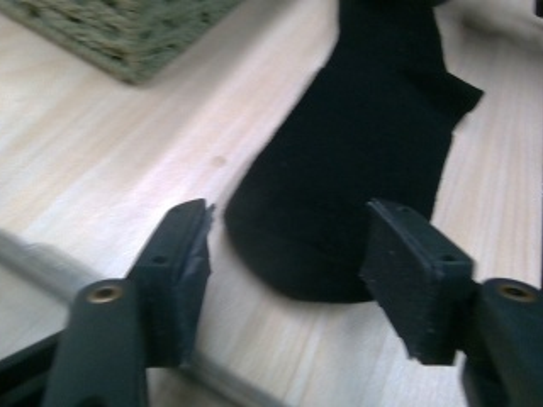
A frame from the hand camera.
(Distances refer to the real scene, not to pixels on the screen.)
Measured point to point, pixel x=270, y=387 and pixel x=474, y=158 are 16 centimetres apart.
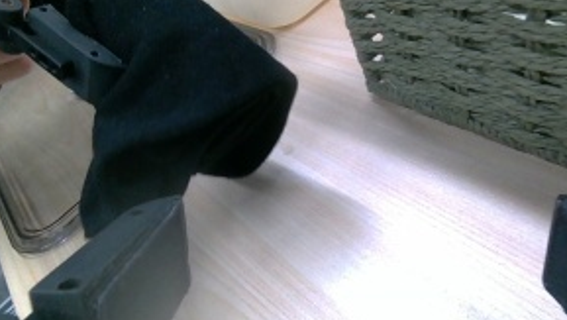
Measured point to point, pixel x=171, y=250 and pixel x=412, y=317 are 9 centimetres apart.
